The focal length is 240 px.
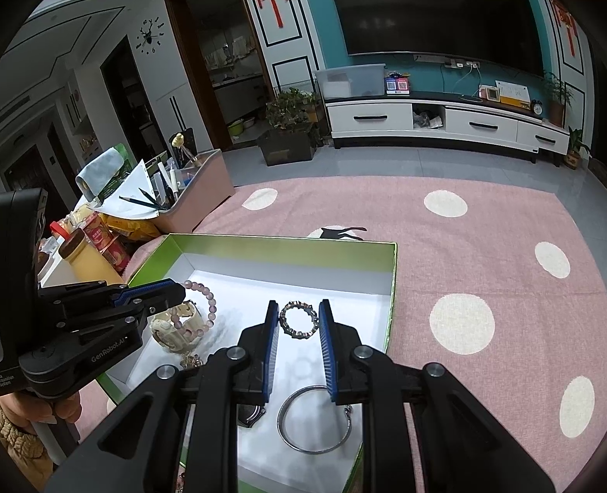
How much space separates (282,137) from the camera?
155.8cm

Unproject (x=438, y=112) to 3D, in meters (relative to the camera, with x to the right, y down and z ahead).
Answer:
(0.962, -0.955, 1.302)

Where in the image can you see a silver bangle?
(314,421)

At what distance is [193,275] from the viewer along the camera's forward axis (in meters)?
0.32

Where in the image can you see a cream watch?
(170, 328)

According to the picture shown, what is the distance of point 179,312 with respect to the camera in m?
0.26

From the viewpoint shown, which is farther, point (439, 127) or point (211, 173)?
point (439, 127)

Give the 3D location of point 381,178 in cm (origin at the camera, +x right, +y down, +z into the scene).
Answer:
(13.6, -11.9, 39.0)

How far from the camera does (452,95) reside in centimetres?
122.8

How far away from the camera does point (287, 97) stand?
158.0 centimetres

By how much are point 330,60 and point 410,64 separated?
62.7cm

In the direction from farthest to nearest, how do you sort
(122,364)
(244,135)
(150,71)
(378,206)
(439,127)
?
(244,135), (150,71), (439,127), (378,206), (122,364)

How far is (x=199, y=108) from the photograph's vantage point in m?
2.07

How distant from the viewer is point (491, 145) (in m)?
1.20

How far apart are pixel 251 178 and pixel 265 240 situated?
154.3cm

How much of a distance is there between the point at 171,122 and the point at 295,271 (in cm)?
298.0

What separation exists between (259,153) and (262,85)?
82.52 inches

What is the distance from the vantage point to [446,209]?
0.31 meters

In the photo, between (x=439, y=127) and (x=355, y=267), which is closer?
(x=355, y=267)

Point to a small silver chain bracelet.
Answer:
(298,319)
